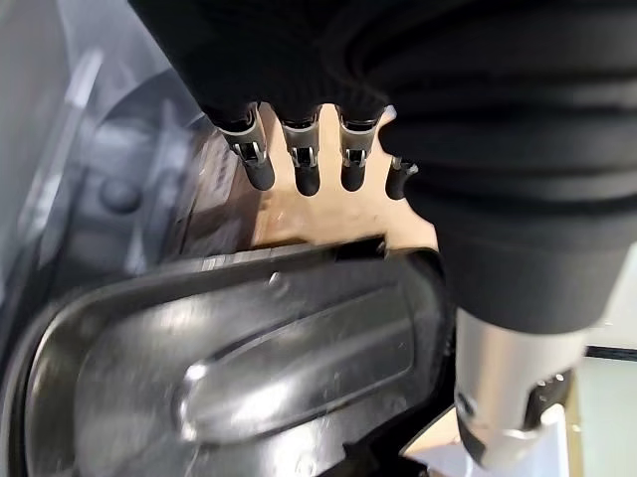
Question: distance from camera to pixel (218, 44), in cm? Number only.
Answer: 6.8

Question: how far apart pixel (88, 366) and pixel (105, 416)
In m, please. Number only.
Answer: 0.020

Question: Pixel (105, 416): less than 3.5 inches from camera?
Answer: no

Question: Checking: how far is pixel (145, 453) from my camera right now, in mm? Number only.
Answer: 120

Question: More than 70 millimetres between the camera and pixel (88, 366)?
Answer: yes

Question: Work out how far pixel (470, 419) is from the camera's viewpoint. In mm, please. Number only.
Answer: 80

